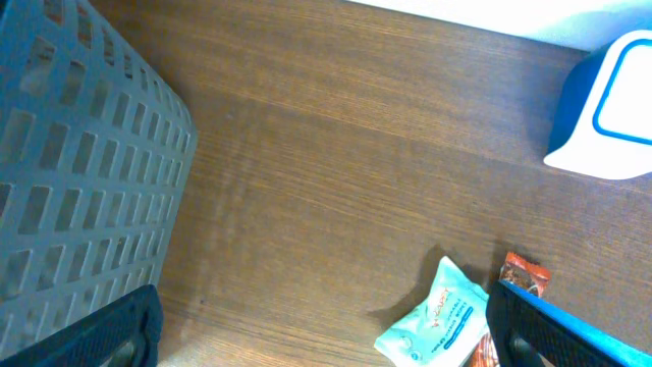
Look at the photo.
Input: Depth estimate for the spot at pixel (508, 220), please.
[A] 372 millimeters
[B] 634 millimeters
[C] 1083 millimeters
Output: [A]
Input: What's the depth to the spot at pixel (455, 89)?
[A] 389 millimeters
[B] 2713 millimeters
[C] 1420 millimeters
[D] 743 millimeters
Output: [A]
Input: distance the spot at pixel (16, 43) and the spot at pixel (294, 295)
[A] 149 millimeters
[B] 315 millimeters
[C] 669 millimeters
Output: [B]
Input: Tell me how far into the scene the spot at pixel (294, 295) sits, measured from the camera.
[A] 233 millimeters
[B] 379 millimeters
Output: [B]
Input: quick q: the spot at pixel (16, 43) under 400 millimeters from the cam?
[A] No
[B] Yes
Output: [B]
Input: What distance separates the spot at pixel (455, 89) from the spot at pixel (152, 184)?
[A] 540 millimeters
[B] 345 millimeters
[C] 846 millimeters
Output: [B]
